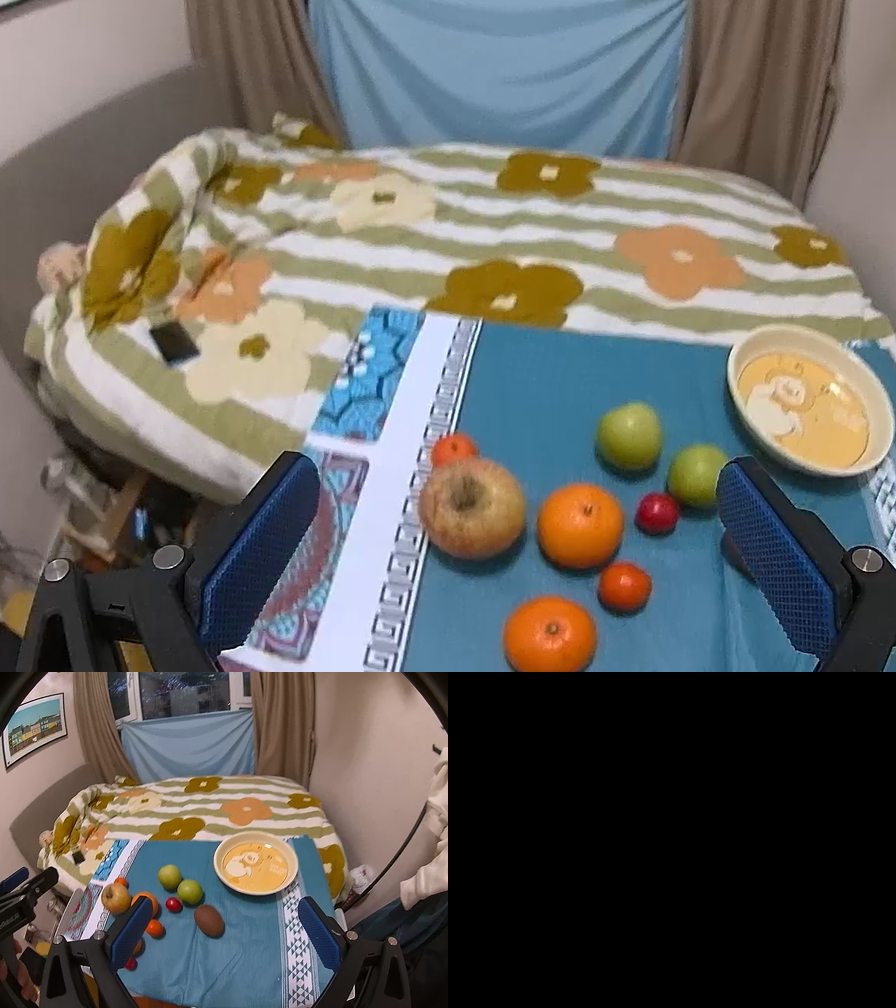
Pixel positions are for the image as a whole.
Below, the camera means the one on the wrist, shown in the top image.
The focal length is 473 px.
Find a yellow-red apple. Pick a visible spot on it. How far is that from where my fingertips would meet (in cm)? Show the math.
Where the fingertips would meet: pixel (518, 447), depth ≈ 13.1 cm
Yellow-red apple: pixel (471, 506), depth ≈ 28.9 cm
Forward = object depth - fingertip depth = 28.9 - 13.1 = 15.8 cm
Right of the fingertips ≈ -3.0 cm
Down from the fingertips ≈ 8.4 cm
Total distance = √(forward² + right² + down²) = √(15.8² + (-3.0)² + 8.4²) = 18.1 cm
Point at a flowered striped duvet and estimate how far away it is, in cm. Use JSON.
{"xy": [508, 238], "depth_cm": 101.1}
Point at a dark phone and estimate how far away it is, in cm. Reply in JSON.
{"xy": [173, 341], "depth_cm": 72.0}
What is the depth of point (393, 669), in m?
0.242
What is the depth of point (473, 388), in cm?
44.3
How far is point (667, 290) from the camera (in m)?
0.891
